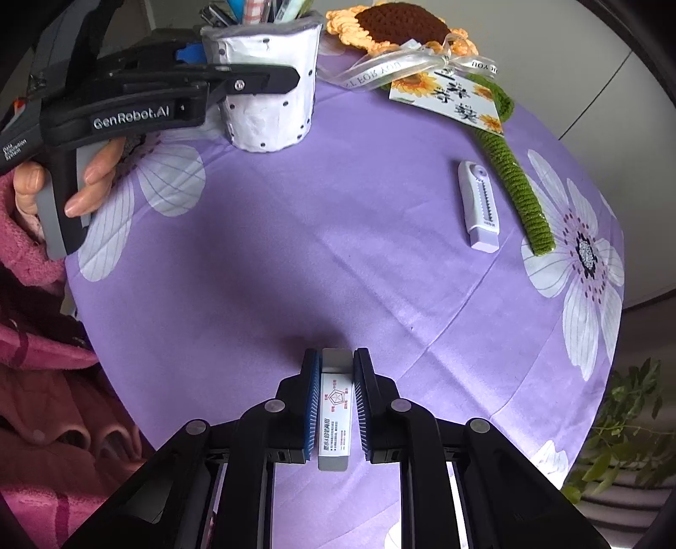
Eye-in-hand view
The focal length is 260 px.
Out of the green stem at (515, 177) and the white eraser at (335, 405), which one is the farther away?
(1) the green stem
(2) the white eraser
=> (1)
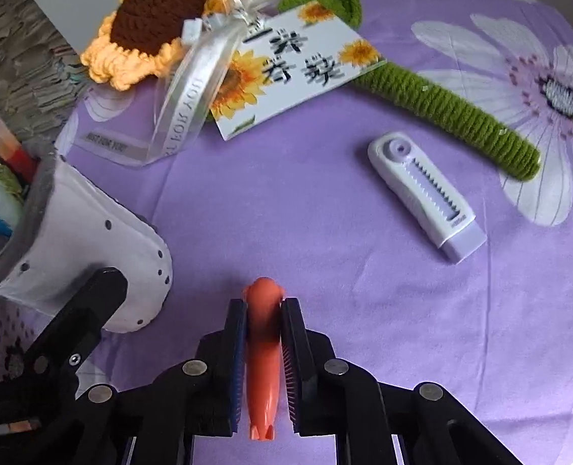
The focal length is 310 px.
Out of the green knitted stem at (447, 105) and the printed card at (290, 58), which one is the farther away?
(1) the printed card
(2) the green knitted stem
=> (1)
